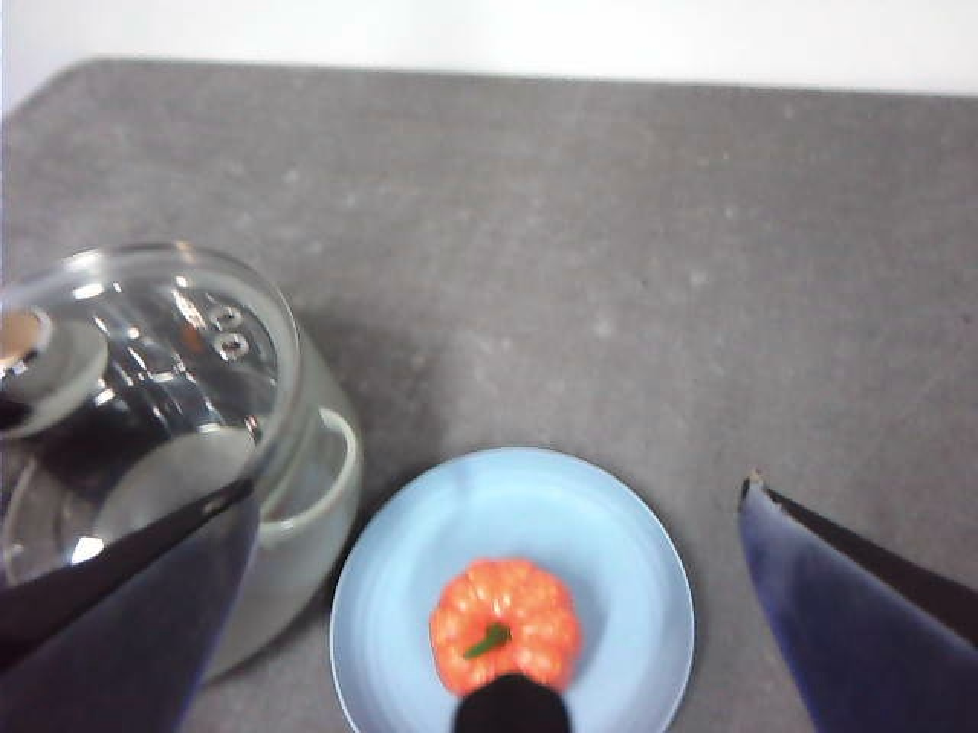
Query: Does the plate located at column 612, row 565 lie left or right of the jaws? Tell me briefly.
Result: From what I can see, right.
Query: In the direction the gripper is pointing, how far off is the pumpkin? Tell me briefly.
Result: 16.1 cm in the pointing direction.
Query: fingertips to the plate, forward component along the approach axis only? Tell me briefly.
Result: Estimated 22.2 cm.
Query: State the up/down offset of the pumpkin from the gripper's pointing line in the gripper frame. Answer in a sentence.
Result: Offset is 17.2 cm down.
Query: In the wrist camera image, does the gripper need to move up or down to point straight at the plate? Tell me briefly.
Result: Down from the camera's view.
